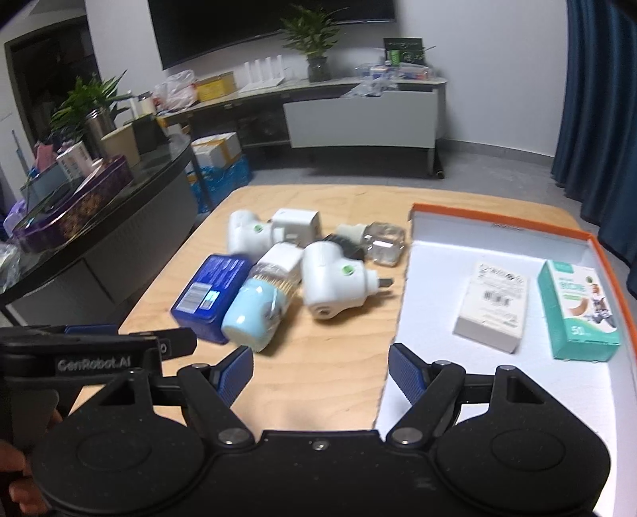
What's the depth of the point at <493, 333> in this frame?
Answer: ~0.20 m
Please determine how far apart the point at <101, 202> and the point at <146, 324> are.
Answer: ~0.30 m
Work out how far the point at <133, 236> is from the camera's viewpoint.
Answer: ~0.50 m
